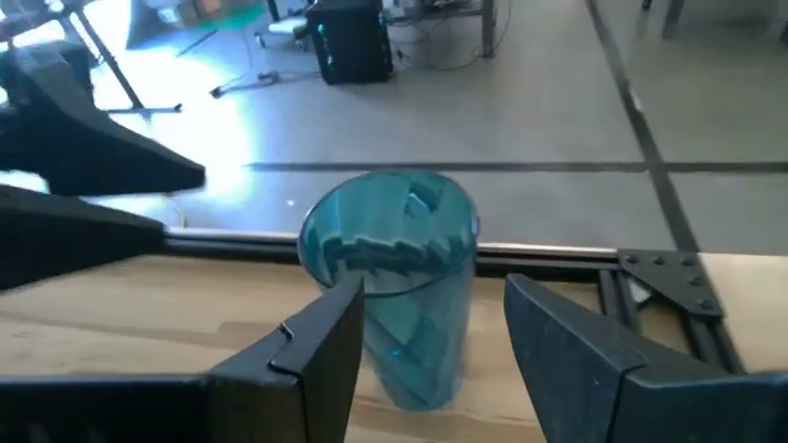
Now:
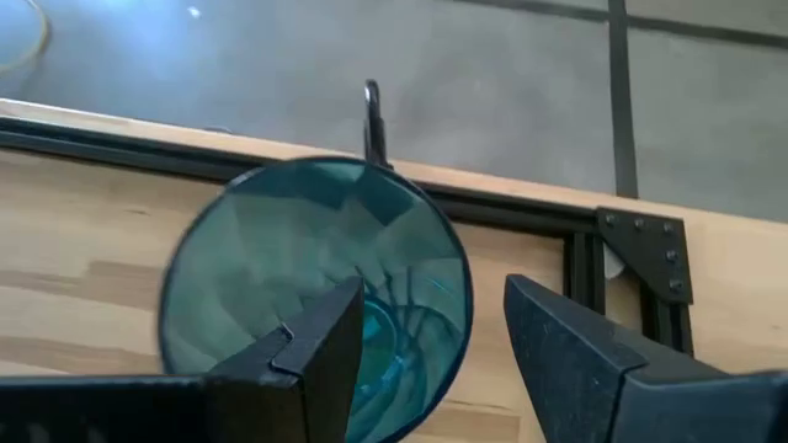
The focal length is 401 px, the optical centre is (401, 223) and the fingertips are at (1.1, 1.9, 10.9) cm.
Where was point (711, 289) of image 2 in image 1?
[747, 309]
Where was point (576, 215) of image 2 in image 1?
[601, 259]
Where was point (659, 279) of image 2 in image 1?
[686, 299]
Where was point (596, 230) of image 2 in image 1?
[619, 267]
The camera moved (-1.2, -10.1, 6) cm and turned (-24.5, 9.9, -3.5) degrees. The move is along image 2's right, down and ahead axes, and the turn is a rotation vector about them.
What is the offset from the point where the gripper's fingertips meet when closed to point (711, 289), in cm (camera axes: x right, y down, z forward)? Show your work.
Same point in image 1: (747, 309)
Lens distortion: small
Without the rotation = (747, 309) rotated by (24.5, -9.9, 3.5) degrees = (639, 151)
Disparity in y = 151 - 289 = -138 px
Pixels from centre = 151 - 223 = -72 px
Depth = (focal length × move down - pixels from centre × move ahead) / disparity = (401 × (-10.1) - (-72) × 6) / (-138) = (-4050.1 - (-432)) / (-138) = -3618.1 / (-138) = 26.2 cm
Right of the camera ≈ 20.5 cm
Down from the camera ≈ 4.4 cm
Offset = (right, down, depth) - fingertips = (20.5, 4.4, 26.2) - (1.1, 1.9, 10.9) = (19.4, 2.5, 15.3) cm
Between the fingers? no
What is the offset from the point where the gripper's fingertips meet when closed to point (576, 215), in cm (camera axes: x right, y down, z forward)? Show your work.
Same point in image 1: (601, 259)
Lens distortion: small
Without the rotation = (601, 259) rotated by (24.5, -9.9, 3.5) degrees = (530, 96)
Disparity in y = 96 - 215 = -119 px
Pixels from centre = 96 - 223 = -127 px
Depth = (focal length × move down - pixels from centre × move ahead) / disparity = (401 × (-10.1) - (-127) × 6) / (-119) = (-4050.1 - (-762)) / (-119) = -3288.1 / (-119) = 27.6 cm
Right of the camera = (x - centre x) × depth / focal length = (576 - 401) × 27.6 / 401 = 12.0 cm
Down from the camera = (y - centre y) × depth / focal length = (215 - 223) × 27.6 / 401 = -0.6 cm
Offset = (right, down, depth) - fingertips = (12.0, -0.6, 27.6) - (1.1, 1.9, 10.9) = (10.9, -2.5, 16.7) cm
Between the fingers? no
